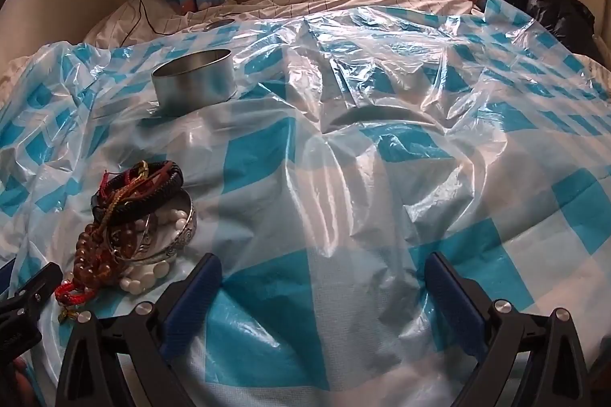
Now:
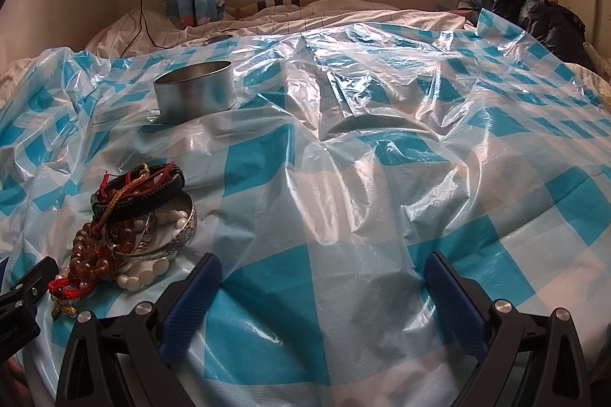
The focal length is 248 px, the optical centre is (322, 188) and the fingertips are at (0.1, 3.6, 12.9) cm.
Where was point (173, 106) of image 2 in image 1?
[172, 98]
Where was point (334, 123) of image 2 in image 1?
[337, 114]
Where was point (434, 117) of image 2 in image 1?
[440, 108]
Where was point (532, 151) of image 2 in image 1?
[539, 149]
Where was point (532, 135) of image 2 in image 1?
[539, 132]
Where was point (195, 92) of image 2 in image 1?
[194, 84]
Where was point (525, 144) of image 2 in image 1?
[532, 141]
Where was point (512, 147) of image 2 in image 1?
[519, 144]
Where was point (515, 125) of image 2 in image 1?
[523, 120]
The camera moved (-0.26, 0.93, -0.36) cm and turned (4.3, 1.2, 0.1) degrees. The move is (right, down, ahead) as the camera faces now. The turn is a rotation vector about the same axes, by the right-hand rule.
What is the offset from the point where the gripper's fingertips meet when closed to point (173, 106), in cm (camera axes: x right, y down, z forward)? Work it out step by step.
In image 1: (172, 98)
Lens distortion: too large to triangulate
Depth by eye ~ 21.6 cm
Right of the camera ~ -15.7 cm
Down from the camera ~ -8.6 cm
From the fingertips = (right, down, depth) - fingertips = (-15.7, -8.6, 21.6) - (0.1, 3.6, 12.9) = (-15.8, -12.2, 8.7) cm
If I closed now, would that point be between the fingertips? no
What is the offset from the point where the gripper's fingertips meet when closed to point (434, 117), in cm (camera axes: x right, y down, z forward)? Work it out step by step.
In image 1: (440, 108)
Lens distortion: too large to triangulate
Depth by eye ~ 22.7 cm
Right of the camera ~ 11.4 cm
Down from the camera ~ -7.2 cm
From the fingertips = (right, down, depth) - fingertips = (11.4, -7.2, 22.7) - (0.1, 3.6, 12.9) = (11.3, -10.8, 9.8) cm
If I closed now, would that point be between the fingertips? no
